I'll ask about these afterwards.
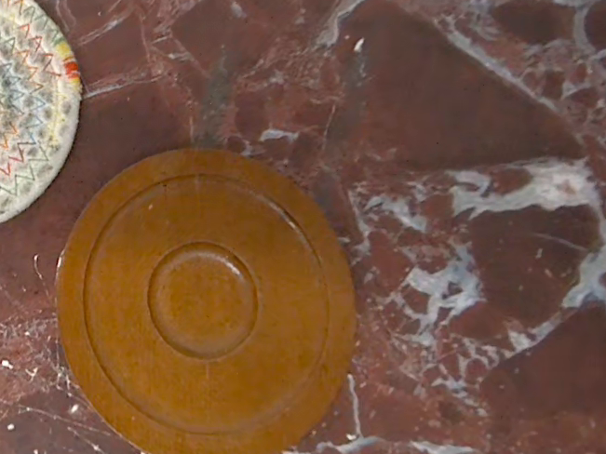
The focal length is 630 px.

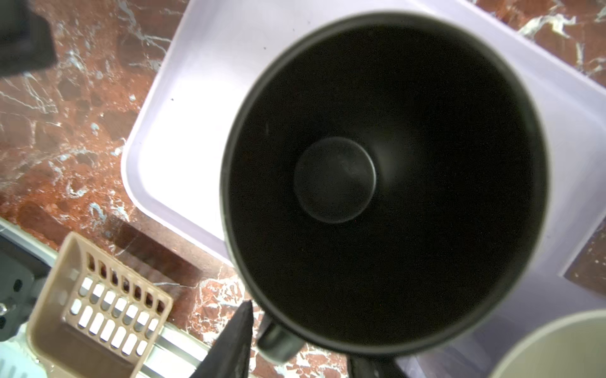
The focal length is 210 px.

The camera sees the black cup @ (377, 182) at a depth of 0.136 meters.
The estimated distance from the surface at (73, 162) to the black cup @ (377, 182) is 0.232 meters.
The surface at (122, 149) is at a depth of 0.168 meters.
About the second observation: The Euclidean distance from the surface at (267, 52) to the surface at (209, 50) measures 0.043 meters.
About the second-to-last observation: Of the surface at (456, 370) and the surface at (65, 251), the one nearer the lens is the surface at (65, 251).
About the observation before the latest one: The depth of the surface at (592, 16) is 0.306 meters.
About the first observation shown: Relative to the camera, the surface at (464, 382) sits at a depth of 0.274 meters.
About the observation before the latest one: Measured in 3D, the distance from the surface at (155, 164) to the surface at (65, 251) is 0.048 meters.
